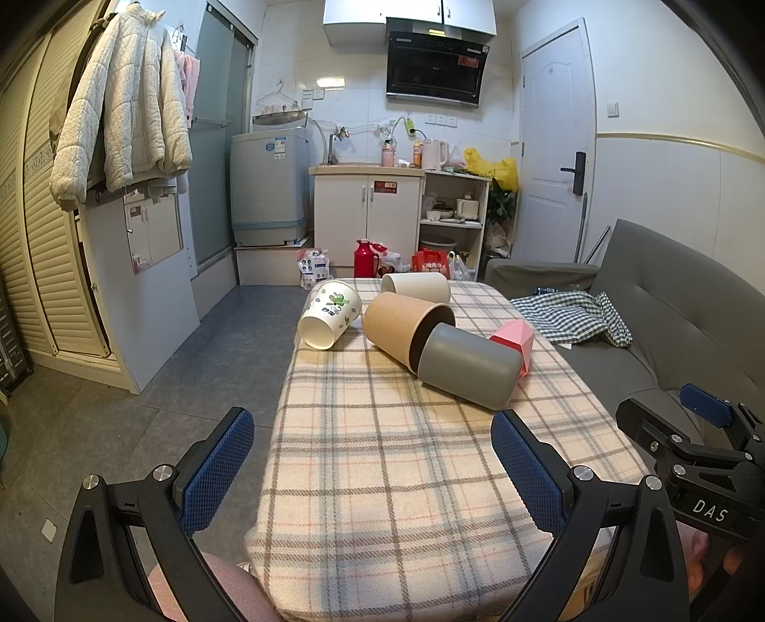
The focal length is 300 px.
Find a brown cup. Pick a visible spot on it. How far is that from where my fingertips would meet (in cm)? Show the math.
Where the fingertips would meet: at (371, 404), depth ~ 13.1 cm
Brown cup: at (399, 325), depth ~ 32.6 cm
Forward = object depth - fingertip depth = 32.6 - 13.1 = 19.5 cm
Right of the fingertips ~ 3.2 cm
Down from the fingertips ~ -3.8 cm
Distance = sqrt(forward**2 + right**2 + down**2) = sqrt(19.5**2 + 3.2**2 + (-3.8)**2) = 20.1 cm
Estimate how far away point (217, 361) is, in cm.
117.7
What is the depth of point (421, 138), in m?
1.904
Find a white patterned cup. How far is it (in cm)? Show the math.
Pixel: (335, 303)
Edges: (302, 339), (350, 286)
Size in pixels = sqrt((350 - 302)**2 + (339 - 286)**2) = 72 px
Actual size ~ 9.9 cm
Depth = focal length * actual size / size in pixels = 300 * 9.9 / 72 = 41.2 cm
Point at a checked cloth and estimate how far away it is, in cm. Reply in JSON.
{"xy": [391, 513], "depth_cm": 19.5}
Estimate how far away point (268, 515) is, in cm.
18.4
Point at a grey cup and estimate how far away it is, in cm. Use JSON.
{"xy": [479, 370], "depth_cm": 27.3}
